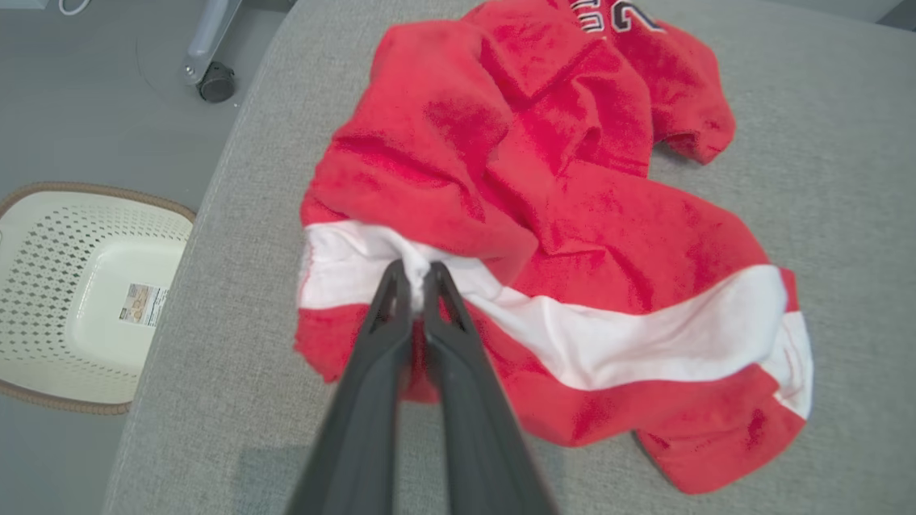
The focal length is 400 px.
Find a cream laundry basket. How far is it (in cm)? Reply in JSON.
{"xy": [64, 297], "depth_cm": 55.4}
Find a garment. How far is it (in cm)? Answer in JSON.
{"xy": [540, 200], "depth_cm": 15.4}
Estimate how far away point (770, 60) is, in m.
0.229
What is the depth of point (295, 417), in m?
0.183
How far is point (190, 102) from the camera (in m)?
0.697
